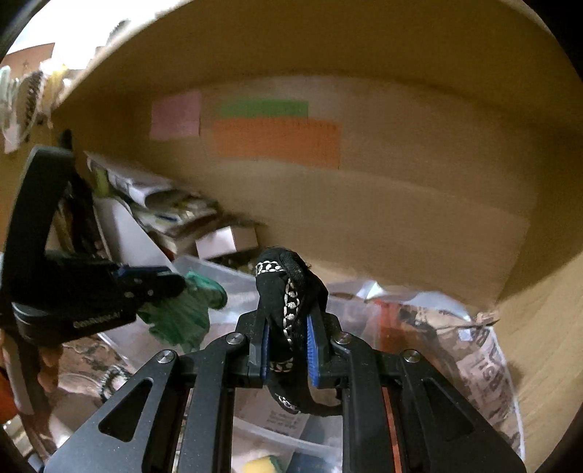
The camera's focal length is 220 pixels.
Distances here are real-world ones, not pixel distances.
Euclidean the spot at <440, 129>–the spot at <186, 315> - 34 cm
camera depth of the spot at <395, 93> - 20 cm
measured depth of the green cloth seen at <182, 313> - 17 cm
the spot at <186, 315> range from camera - 17 cm
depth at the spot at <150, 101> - 33 cm
